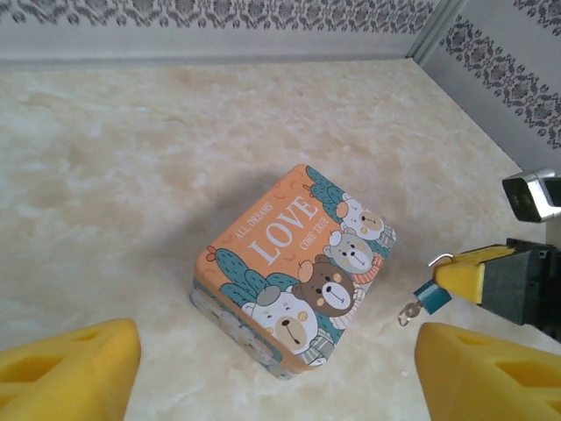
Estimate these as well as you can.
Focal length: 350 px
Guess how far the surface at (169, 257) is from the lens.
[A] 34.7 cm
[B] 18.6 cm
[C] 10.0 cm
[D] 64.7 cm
A
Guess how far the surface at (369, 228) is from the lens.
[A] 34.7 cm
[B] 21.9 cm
A
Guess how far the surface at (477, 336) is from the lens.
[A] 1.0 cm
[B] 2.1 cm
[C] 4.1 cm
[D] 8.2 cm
D
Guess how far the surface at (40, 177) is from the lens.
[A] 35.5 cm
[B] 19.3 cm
A
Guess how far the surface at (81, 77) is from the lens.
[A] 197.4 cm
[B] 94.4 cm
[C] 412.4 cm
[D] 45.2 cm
D
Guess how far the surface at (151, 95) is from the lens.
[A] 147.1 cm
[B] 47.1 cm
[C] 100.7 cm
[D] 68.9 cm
B
